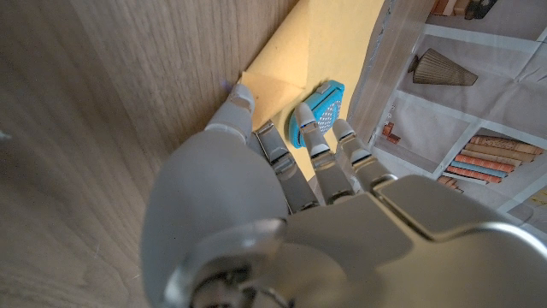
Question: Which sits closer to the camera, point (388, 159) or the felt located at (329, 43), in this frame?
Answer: The felt located at (329, 43).

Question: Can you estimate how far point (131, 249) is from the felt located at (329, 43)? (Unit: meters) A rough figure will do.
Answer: 0.27 meters.

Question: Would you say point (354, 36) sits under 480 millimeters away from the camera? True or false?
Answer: True.

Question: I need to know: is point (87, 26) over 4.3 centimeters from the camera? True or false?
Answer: True.

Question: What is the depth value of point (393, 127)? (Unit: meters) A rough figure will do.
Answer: 0.60 meters.

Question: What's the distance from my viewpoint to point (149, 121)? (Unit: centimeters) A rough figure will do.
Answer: 12 centimeters.

